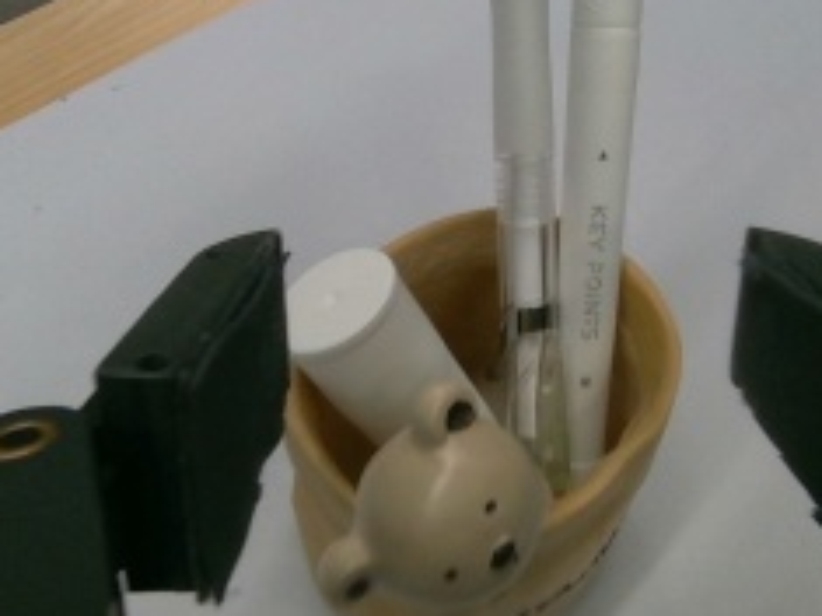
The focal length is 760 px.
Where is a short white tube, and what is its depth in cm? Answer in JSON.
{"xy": [369, 341], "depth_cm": 12.8}
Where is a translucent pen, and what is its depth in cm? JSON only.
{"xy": [522, 169], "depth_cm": 15.7}
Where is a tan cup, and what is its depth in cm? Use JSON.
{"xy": [480, 502], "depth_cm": 10.3}
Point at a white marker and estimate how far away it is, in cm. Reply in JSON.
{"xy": [603, 148], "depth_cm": 14.0}
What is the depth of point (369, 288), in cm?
13.2
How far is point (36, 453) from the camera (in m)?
0.065
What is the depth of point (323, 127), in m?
0.293
